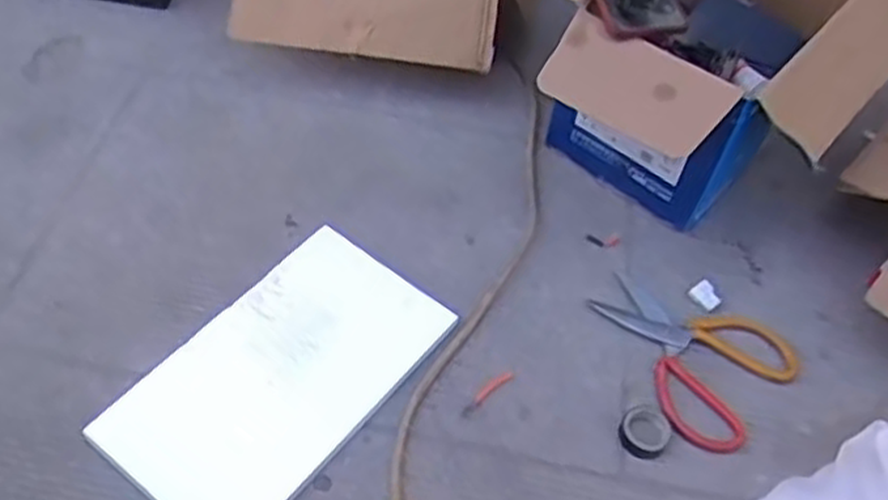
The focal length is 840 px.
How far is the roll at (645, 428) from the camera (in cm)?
76.8
